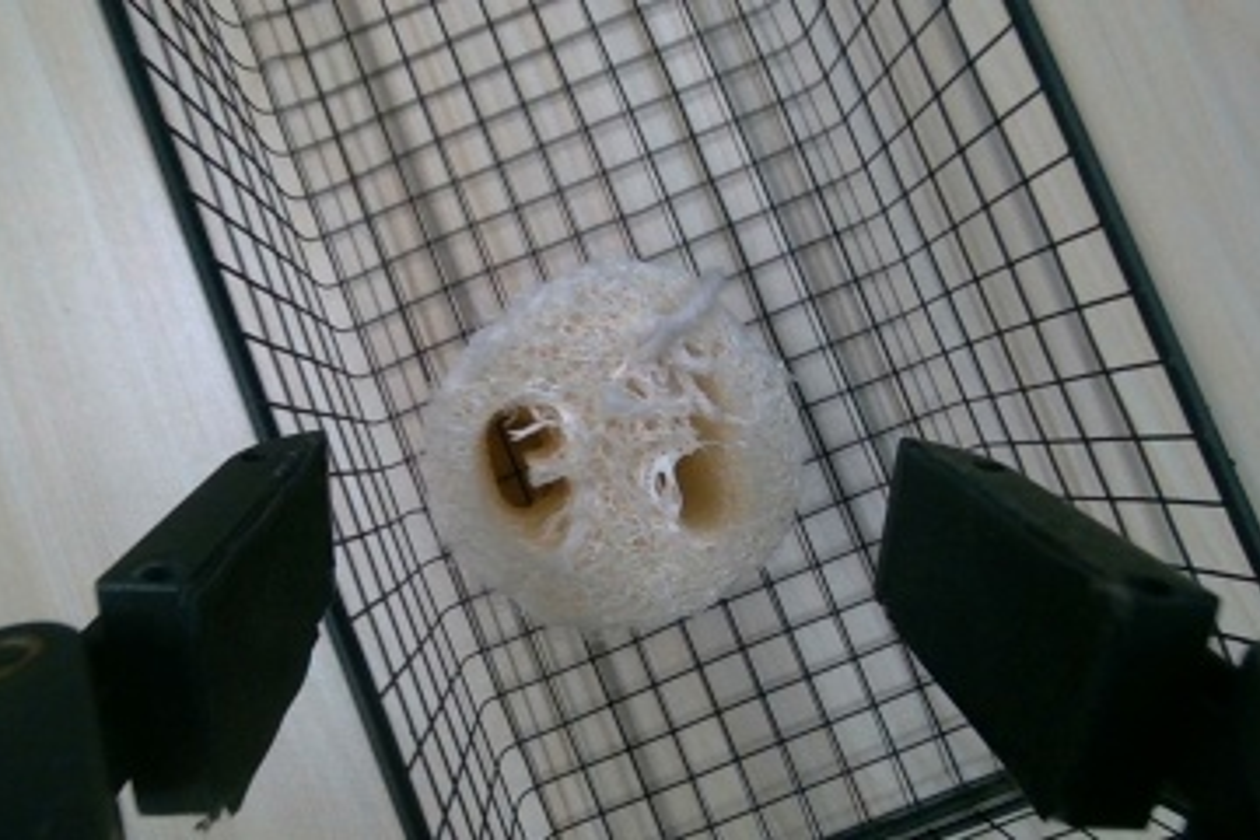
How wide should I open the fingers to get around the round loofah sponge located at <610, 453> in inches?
Approx. 2.3 inches
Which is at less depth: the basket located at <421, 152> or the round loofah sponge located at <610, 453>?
The round loofah sponge
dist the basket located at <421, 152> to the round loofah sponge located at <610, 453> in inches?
Approx. 4.9 inches
